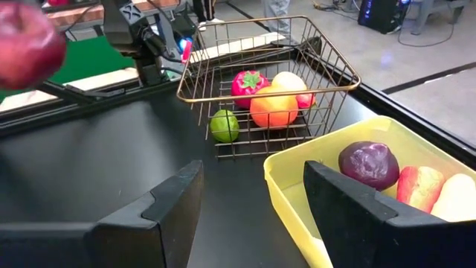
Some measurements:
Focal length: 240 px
the beet at [367, 160] depth: 0.28 m
gripper approach distance the yellow tray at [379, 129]: 0.21 m
